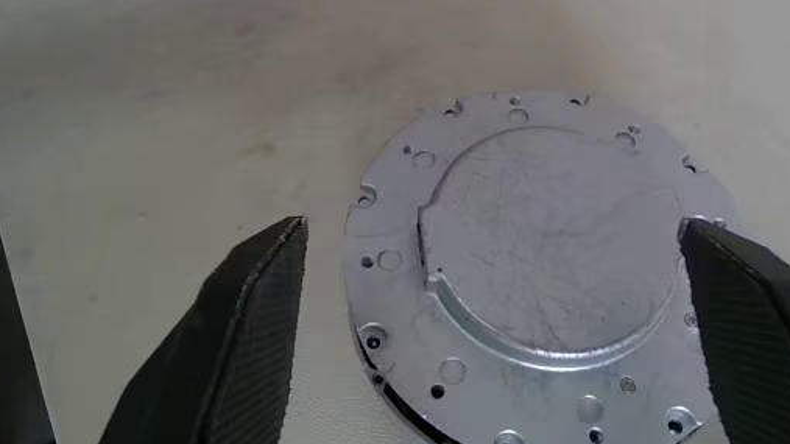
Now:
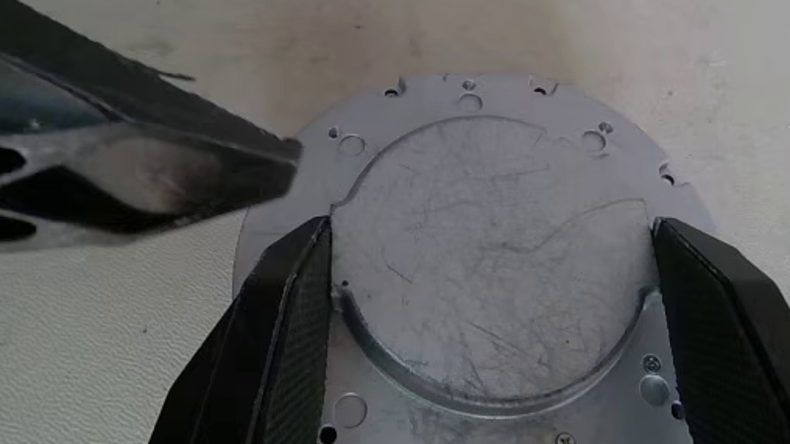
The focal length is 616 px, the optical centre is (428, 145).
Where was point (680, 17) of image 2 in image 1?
[682, 77]
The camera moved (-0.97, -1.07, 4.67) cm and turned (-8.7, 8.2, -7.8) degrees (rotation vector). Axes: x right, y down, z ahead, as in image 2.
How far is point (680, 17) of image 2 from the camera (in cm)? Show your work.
In image 1: (682, 77)
Lens distortion: small
Without the rotation = (682, 77) rotated by (8.7, -8.2, 7.8) degrees = (602, 15)
Parallax in x = 602 - 680 = -78 px
Pixels from centre = 602 - 428 = 174 px
Depth = (focal length * move right - pixels from centre * move ahead) / parallax = (616 * (-0.97) - 174 * 4.67) / (-78) = (-597.52 - 812.58) / (-78) = -1410.1 / (-78) = 18.1 cm
